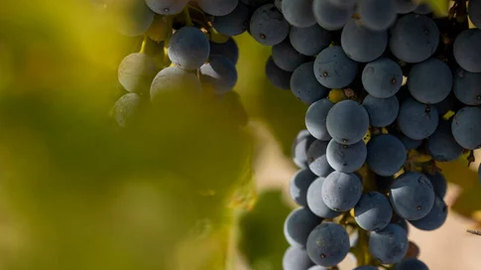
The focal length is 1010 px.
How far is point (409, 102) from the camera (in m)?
0.298
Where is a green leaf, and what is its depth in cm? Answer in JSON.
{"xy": [266, 238], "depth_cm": 40.0}
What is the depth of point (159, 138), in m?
0.181
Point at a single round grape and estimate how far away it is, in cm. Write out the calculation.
Location: (415, 38)
Endpoints: (391, 51), (436, 26)
Size in pixels = sqrt((436 - 391)^2 + (51 - 26)^2) = 51 px
Actual size: about 1.4 cm
Distance = focal length * actual size / size in pixels = 1010 * 1.4 / 51 = 27.7 cm
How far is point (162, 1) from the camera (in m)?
0.281
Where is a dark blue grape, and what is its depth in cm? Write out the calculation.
Location: (363, 42)
Endpoints: (341, 36), (385, 49)
Size in pixels = sqrt((385 - 341)^2 + (49 - 36)^2) = 46 px
Actual size: about 1.3 cm
Distance = focal length * actual size / size in pixels = 1010 * 1.3 / 46 = 28.5 cm
